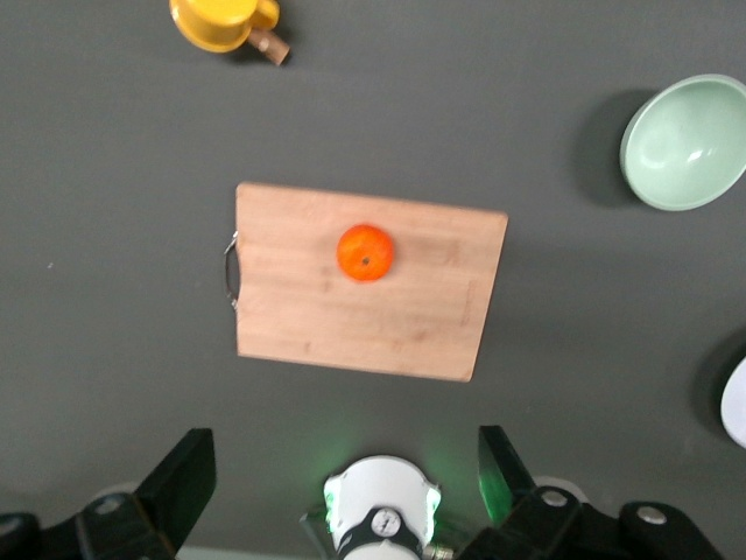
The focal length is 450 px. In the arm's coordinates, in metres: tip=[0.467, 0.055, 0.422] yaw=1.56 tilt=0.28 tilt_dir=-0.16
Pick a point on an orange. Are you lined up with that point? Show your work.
Orange: at (366, 245)
Going straight down, the gripper lands at: (381, 214)
Gap right in the picture ≈ -0.016 m
Gap up in the picture ≈ -0.024 m
Picture right, in the arm's axes = (cos(yaw), sin(yaw)) = (cos(1.56), sin(1.56)) = (0.011, 1.000)
Picture up, in the arm's axes = (-sin(yaw), cos(yaw)) = (-1.000, 0.011)
Move = gap right × picture right + gap up × picture up = -0.016 × (0.011, 1.000) + (-0.024) × (-1.000, 0.011) = (0.024, -0.016) m
New position = tip + move = (0.467, 0.055) + (0.024, -0.016) = (0.491, 0.039) m
Length of the move = √(0.024² + (-0.016)²) = 0.029 m
Lined up (within 0.02 m)? 0.029 ≥ 0.02, so no
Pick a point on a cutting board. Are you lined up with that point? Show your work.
Cutting board: at (413, 321)
Going straight down, the gripper lands at: (381, 214)
Gap right in the picture ≈ 0.040 m
Gap up in the picture ≈ -0.146 m
Picture right, in the arm's axes = (cos(yaw), sin(yaw)) = (cos(1.56), sin(1.56)) = (0.011, 1.000)
Picture up, in the arm's axes = (-sin(yaw), cos(yaw)) = (-1.000, 0.011)
Move = gap right × picture right + gap up × picture up = 0.040 × (0.011, 1.000) + (-0.146) × (-1.000, 0.011) = (0.146, 0.038) m
New position = tip + move = (0.467, 0.055) + (0.146, 0.038) = (0.613, 0.093) m
Length of the move = √(0.146² + 0.038²) = 0.151 m
Lined up (within 0.02 m)? 0.151 ≥ 0.02, so no
